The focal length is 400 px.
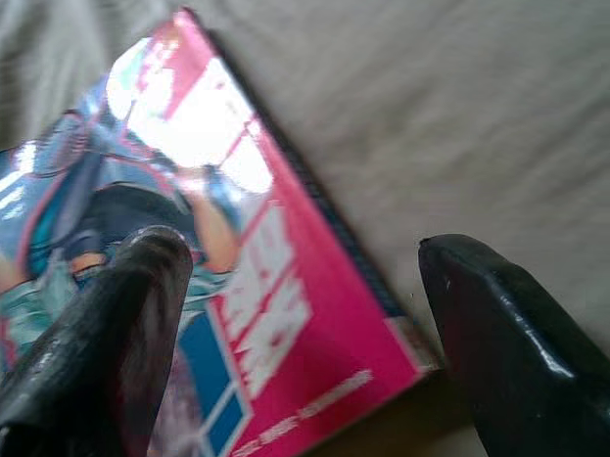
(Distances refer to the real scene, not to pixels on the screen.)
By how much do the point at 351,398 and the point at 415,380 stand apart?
0.059ft

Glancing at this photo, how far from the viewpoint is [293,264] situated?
125 millimetres

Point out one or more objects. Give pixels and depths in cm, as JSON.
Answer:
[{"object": "cover", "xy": [187, 192], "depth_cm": 15.4}]

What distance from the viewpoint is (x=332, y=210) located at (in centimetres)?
13.1

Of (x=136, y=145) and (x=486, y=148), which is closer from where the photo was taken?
(x=486, y=148)

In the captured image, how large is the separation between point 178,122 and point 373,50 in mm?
87

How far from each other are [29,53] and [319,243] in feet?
0.89

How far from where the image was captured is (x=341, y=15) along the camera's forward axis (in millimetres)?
159

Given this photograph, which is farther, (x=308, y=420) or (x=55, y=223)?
(x=55, y=223)

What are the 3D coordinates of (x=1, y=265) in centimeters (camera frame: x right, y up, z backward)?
(-14.9, -1.8, -18.8)

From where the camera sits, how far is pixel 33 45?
266 millimetres

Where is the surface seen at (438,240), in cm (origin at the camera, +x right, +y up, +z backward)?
(3.2, -0.3, -9.4)

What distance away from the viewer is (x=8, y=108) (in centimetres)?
25.1

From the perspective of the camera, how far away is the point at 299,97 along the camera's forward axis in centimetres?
15.4

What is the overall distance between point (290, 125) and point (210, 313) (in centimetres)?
7.6

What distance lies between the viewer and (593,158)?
10.3 centimetres

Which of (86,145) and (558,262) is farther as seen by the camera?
(86,145)

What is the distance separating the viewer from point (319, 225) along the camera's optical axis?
0.12 meters
